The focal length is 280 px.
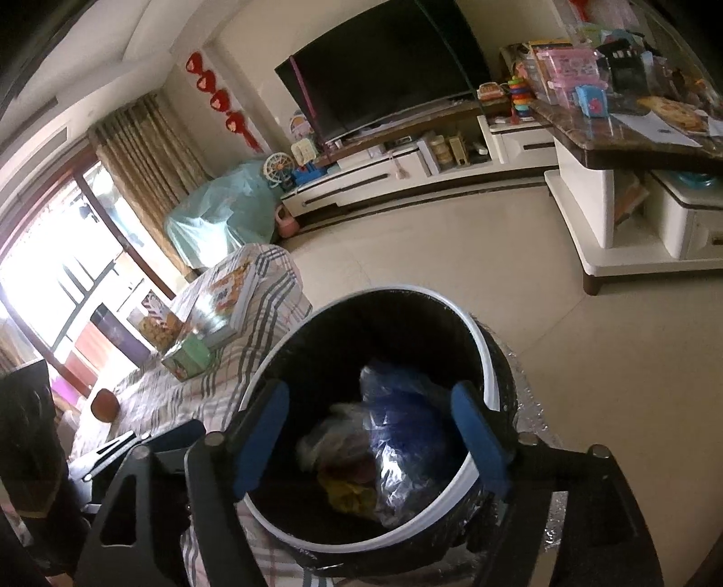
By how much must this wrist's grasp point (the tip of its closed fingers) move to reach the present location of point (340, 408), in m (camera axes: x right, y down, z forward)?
(-0.026, 0.055, 0.118)

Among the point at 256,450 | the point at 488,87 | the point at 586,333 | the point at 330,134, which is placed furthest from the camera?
the point at 330,134

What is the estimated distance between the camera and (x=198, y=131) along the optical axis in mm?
2005

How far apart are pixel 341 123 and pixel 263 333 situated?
165.8cm

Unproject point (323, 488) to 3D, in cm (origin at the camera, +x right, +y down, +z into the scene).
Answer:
(-3.9, 15.8, 20.9)

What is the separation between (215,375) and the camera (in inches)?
11.96

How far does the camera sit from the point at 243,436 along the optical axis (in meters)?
0.076

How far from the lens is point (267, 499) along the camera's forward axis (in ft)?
0.515

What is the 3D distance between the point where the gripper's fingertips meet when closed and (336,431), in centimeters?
12.3

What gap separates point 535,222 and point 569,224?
26.6 cm

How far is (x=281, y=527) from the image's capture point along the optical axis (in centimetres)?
12.7

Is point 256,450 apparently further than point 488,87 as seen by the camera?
No

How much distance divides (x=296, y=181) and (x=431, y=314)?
79.06 inches

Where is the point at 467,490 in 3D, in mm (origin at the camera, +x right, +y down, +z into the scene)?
(45, 82, 101)

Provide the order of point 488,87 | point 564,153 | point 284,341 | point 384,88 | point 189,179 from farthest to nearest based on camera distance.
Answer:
point 189,179 → point 384,88 → point 488,87 → point 564,153 → point 284,341

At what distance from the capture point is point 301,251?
1.840m

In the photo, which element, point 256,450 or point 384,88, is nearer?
point 256,450

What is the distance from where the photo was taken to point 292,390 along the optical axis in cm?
24.5

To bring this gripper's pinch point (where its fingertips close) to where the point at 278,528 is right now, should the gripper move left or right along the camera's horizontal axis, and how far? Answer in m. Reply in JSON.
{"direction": "left", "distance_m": 0.054}

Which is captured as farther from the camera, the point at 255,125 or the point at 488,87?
the point at 255,125

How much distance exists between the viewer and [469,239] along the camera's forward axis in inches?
43.21

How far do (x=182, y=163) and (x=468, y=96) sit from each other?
8.703 feet

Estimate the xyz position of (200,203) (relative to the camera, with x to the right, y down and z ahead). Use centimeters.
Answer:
(-141.4, -90.8, 193.2)

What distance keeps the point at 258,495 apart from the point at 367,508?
85 mm

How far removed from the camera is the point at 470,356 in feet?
0.598

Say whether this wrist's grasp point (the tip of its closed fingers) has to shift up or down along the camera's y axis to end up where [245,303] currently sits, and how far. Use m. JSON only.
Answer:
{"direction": "up", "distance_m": 0.046}

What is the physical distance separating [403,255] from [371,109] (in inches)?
38.28
